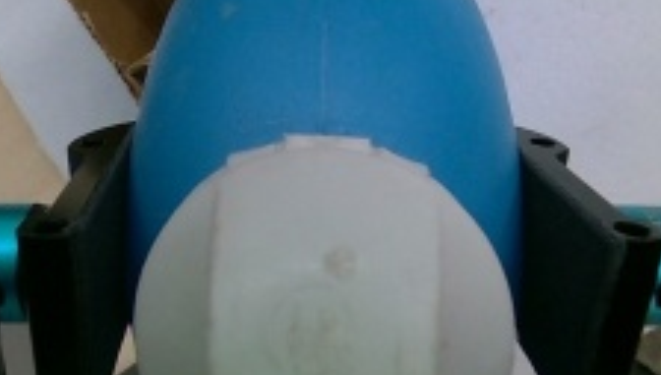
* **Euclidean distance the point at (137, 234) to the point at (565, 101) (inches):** 14.2
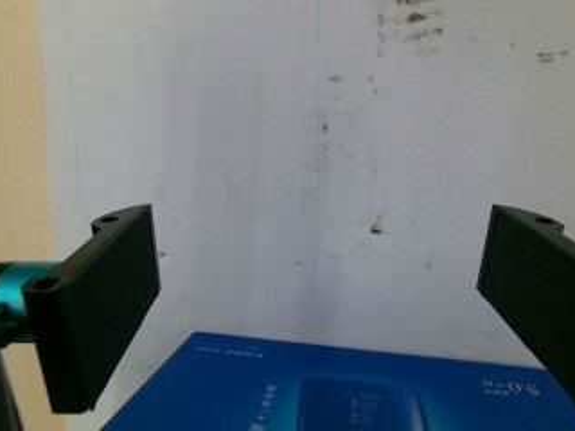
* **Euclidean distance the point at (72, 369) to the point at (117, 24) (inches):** 10.4
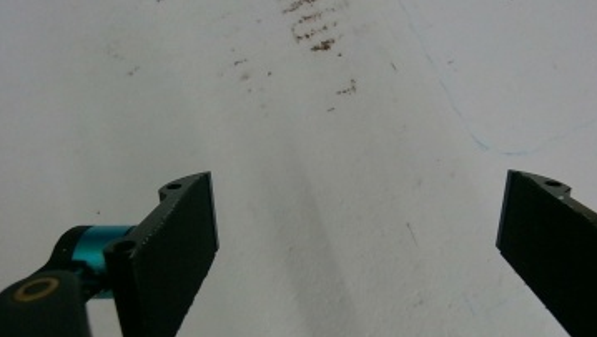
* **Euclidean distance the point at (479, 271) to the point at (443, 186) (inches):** 2.1
